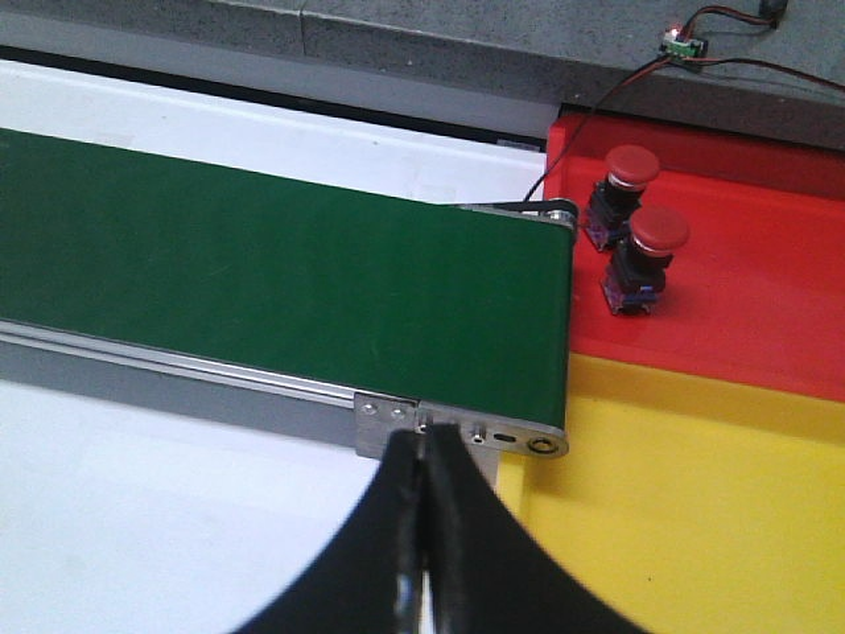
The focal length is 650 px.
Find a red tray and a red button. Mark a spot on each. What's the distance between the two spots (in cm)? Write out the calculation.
Red tray: at (749, 311), depth: about 47.9 cm
Red button: at (631, 164), depth: about 45.7 cm
Offset across the image: about 13.8 cm
Depth offset = 47.9 - 45.7 = 2.2 cm
Straight-line distance = sqrt(offset across the image^2 + depth offset^2) = sqrt(13.8^2 + 2.2^2) = 14.0 cm
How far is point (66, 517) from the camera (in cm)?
35.9
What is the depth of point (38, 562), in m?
0.343
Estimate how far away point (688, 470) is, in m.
0.397
